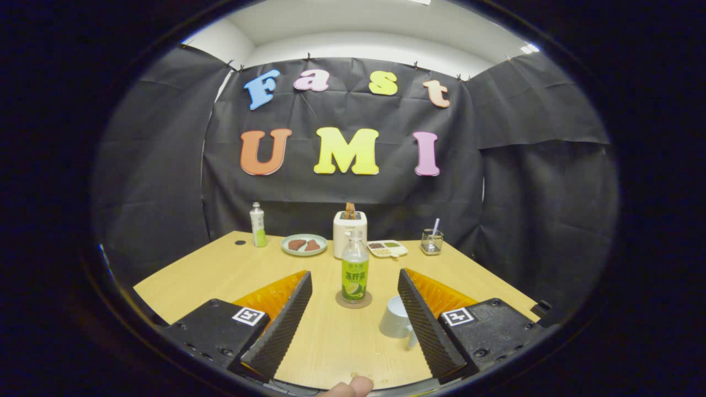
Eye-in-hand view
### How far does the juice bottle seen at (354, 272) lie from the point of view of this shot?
0.354 m.

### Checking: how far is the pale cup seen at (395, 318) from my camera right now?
0.229 m.

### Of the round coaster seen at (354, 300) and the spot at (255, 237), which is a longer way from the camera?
The spot at (255, 237).

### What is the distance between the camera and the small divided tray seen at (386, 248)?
0.716 m.

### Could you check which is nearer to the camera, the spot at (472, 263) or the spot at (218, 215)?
The spot at (472, 263).

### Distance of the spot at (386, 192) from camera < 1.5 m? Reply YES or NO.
YES.

